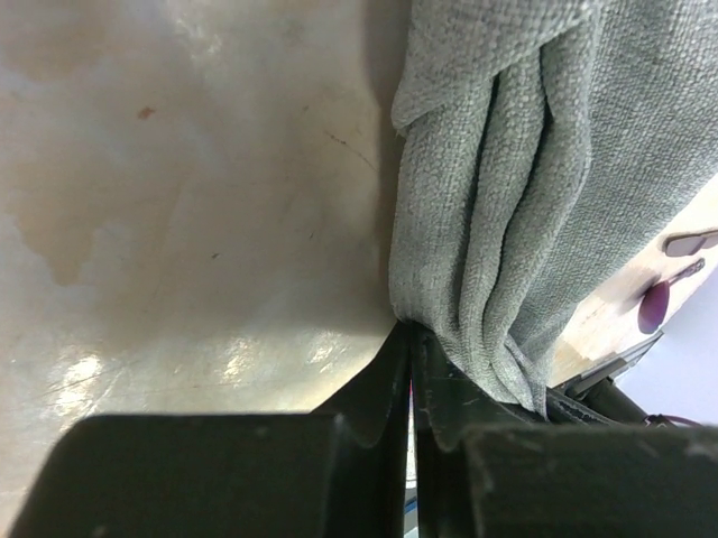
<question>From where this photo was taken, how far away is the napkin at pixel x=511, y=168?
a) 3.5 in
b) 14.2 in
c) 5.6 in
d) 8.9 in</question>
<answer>a</answer>
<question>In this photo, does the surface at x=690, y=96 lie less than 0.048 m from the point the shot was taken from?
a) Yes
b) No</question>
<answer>b</answer>
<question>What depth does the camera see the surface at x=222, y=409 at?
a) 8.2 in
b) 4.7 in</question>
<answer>b</answer>
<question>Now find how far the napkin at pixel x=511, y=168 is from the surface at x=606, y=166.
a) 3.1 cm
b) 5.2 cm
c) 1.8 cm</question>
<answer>a</answer>
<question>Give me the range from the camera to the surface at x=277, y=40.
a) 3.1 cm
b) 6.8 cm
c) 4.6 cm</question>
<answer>b</answer>
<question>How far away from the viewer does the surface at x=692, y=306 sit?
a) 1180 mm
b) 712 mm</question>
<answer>b</answer>
